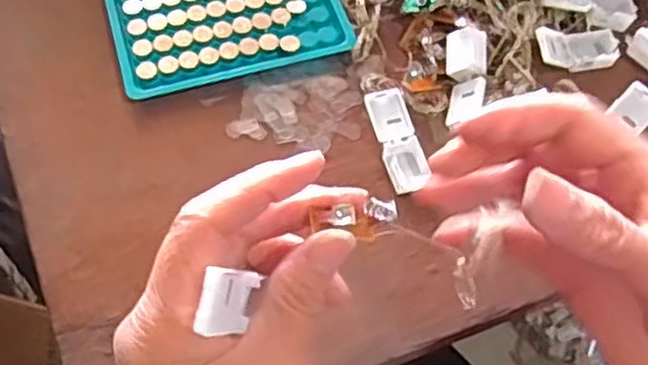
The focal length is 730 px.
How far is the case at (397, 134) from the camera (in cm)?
38.2
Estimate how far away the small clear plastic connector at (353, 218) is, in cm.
23.5
